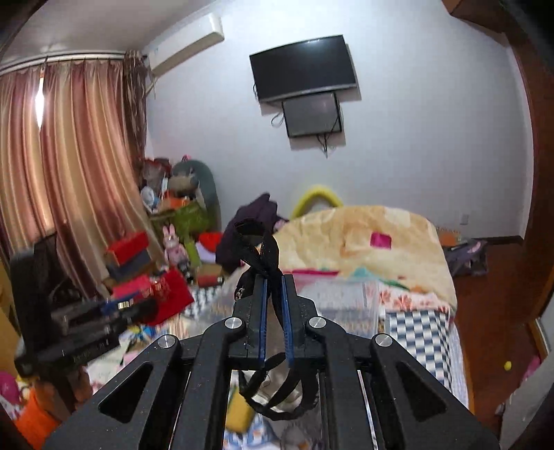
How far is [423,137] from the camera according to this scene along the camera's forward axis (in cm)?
112.9

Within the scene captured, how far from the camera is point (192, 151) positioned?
1826 millimetres

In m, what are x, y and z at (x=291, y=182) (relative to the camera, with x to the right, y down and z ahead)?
(0.159, -0.369, 1.649)

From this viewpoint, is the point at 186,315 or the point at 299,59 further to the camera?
the point at 299,59

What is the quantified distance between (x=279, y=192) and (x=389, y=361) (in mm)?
1700

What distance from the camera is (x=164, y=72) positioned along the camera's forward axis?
1.550 meters

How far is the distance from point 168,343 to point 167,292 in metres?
0.154

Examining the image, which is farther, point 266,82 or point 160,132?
point 160,132

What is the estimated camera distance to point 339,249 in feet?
2.487

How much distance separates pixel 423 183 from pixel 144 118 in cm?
264.0

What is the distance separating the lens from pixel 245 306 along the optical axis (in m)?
0.095

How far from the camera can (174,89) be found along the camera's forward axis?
1610 millimetres

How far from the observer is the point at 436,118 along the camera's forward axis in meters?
1.023

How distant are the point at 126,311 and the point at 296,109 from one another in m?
1.511

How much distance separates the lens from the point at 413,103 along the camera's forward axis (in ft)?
3.456

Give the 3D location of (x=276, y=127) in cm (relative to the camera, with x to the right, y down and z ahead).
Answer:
(4.4, -77.3, 150.2)

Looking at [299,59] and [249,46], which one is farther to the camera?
[249,46]

